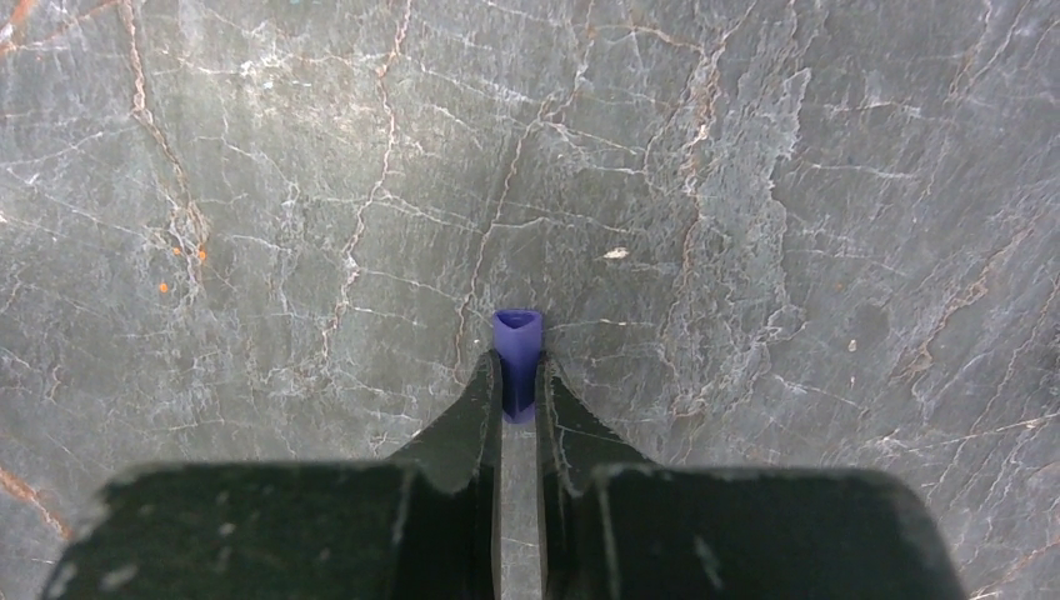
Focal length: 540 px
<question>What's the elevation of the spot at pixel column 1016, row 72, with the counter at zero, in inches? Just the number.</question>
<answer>0.0</answer>
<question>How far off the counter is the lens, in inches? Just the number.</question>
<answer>5.2</answer>
